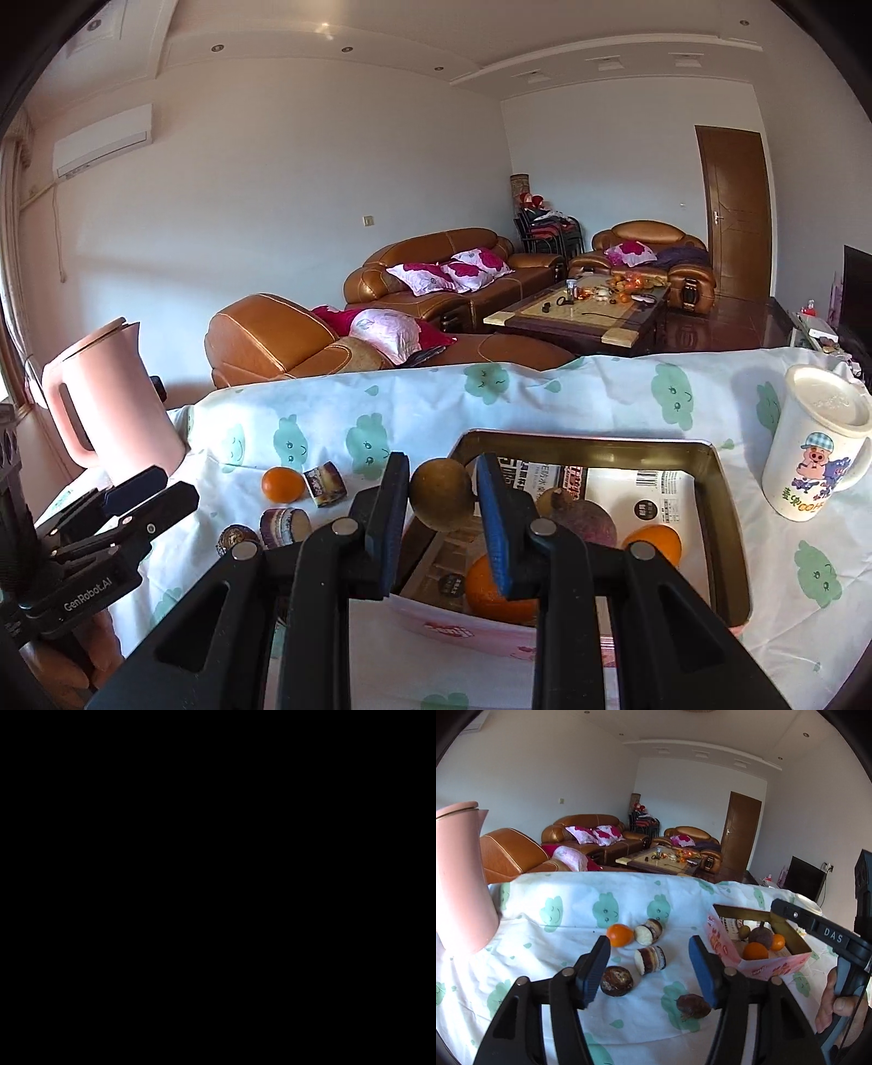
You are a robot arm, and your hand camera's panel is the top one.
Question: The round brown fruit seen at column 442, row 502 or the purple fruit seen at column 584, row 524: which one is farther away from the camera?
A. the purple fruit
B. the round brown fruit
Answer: A. the purple fruit

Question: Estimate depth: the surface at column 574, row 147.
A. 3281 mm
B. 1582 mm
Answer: A. 3281 mm

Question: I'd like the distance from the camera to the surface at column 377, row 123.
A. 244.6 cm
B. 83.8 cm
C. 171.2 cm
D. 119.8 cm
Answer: A. 244.6 cm

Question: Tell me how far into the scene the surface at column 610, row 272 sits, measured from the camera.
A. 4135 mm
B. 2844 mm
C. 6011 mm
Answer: B. 2844 mm

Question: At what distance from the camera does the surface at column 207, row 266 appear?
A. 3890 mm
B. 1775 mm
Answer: B. 1775 mm

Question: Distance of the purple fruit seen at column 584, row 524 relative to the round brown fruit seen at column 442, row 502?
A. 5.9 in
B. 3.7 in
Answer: B. 3.7 in

